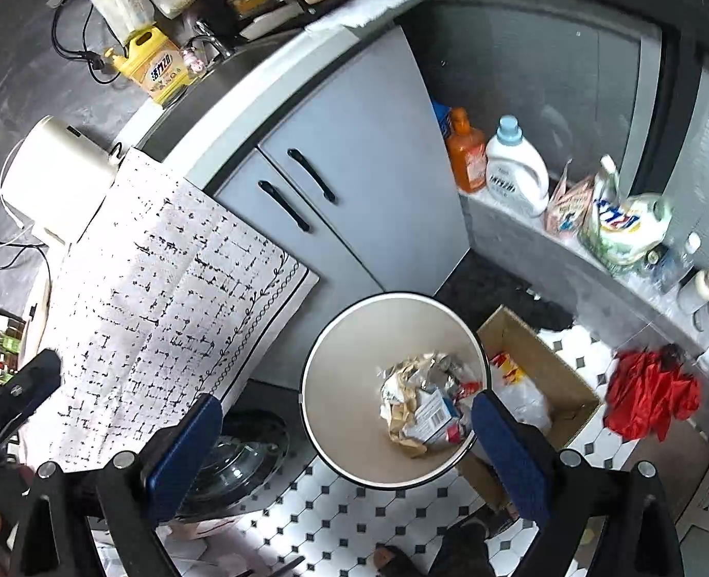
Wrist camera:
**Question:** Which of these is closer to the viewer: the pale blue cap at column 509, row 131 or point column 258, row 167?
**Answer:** Point column 258, row 167

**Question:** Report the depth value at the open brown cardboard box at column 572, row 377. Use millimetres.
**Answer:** Approx. 481 millimetres

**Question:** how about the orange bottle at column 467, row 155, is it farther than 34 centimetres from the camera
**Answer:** Yes

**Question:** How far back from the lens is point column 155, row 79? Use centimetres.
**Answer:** Approx. 53.3 centimetres

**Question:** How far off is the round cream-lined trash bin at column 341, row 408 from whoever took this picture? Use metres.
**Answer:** Approx. 0.452 metres

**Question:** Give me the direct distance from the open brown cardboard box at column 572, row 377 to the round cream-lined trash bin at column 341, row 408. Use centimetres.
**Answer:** Approx. 43.7 centimetres

